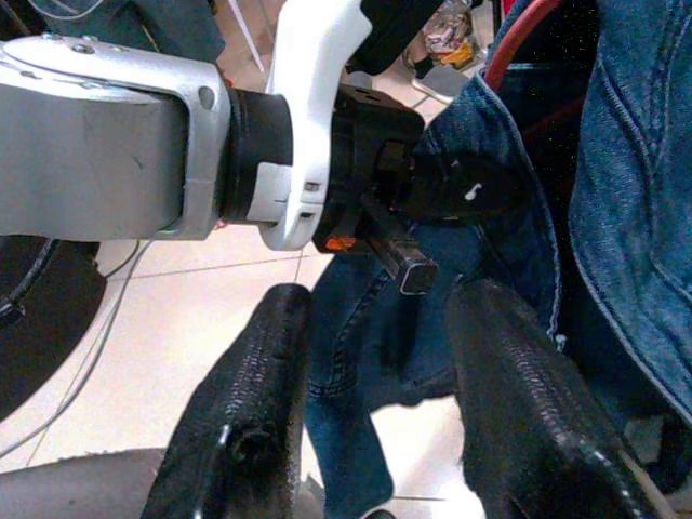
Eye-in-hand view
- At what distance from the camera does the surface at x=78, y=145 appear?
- 10.9 centimetres.
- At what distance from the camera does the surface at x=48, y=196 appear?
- 11.4 centimetres.
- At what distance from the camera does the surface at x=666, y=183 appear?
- 15.5 centimetres.
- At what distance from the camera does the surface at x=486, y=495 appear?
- 7.6 centimetres.
